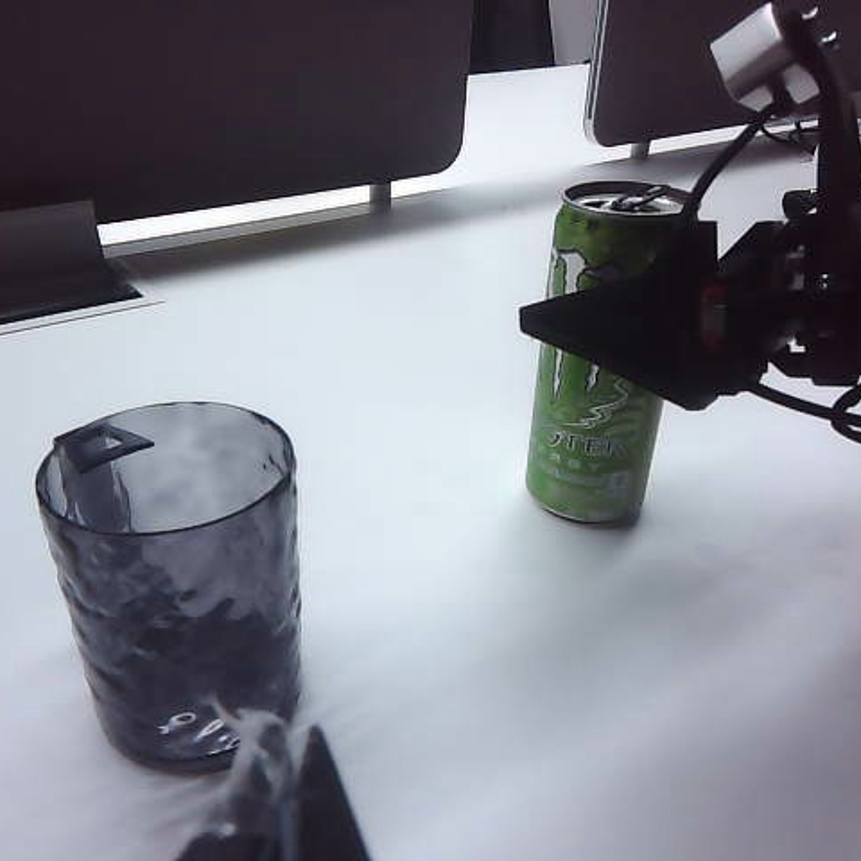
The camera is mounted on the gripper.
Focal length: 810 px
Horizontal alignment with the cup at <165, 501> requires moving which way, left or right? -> left
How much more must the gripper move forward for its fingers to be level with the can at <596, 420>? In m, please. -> approximately 0.242m
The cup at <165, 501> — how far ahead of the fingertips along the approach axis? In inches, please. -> approximately 7.0in
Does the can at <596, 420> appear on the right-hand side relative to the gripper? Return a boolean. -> true
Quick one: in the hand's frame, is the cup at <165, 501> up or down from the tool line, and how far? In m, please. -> down 0.084m
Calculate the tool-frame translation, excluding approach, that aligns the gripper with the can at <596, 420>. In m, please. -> right 0.103m, down 0.084m
